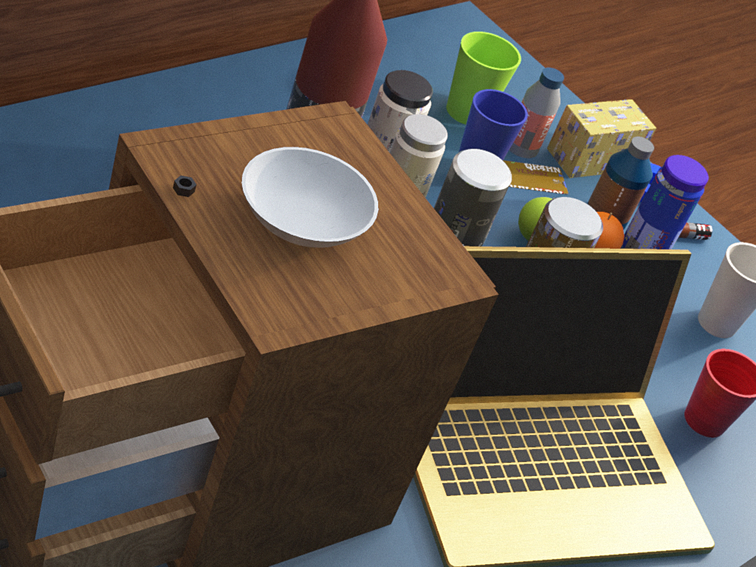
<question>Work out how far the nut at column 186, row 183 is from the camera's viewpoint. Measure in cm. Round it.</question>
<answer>117</answer>
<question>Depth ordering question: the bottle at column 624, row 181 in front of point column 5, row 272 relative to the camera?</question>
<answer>Nope</answer>
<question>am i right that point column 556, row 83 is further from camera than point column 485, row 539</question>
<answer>Yep</answer>
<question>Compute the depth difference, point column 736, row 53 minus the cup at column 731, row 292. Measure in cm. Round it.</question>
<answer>235</answer>
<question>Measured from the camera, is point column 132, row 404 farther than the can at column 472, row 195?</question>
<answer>Nope</answer>
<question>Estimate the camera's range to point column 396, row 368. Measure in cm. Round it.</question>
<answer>118</answer>
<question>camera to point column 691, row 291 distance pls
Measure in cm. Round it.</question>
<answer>180</answer>
